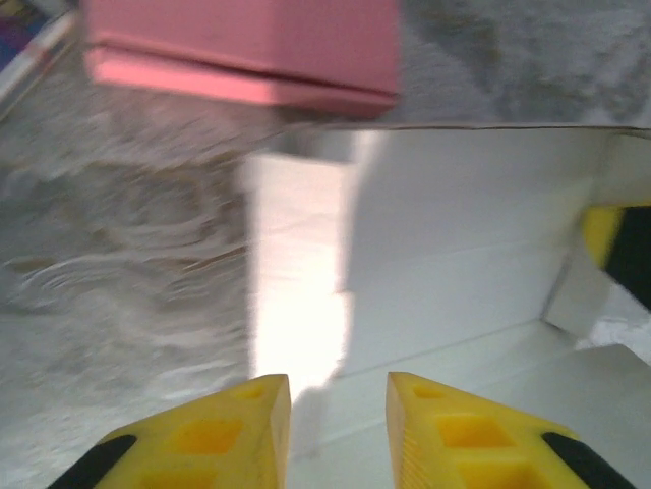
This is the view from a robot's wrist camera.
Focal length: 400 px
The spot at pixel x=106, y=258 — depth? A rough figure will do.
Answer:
0.16 metres.
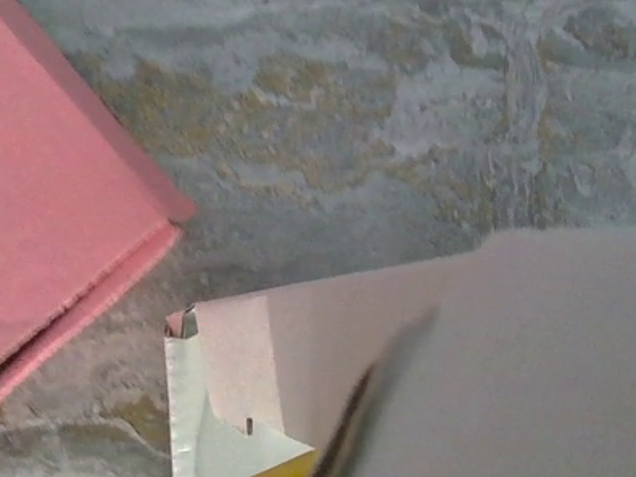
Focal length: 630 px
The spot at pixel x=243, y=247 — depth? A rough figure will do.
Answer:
0.20 metres.
